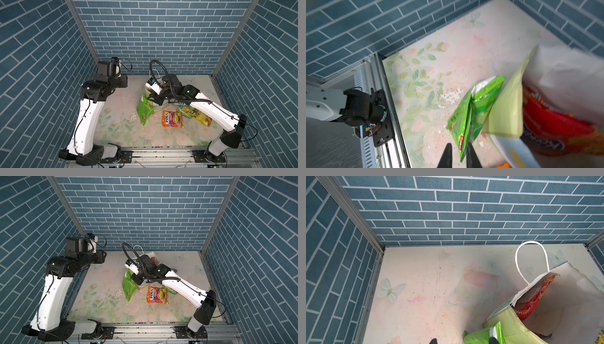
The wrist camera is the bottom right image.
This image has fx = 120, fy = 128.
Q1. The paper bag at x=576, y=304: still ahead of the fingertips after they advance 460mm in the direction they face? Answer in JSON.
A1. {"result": false}

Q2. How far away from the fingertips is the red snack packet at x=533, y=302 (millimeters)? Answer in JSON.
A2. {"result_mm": 303}

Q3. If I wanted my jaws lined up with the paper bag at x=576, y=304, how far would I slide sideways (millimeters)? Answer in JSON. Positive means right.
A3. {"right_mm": 316}

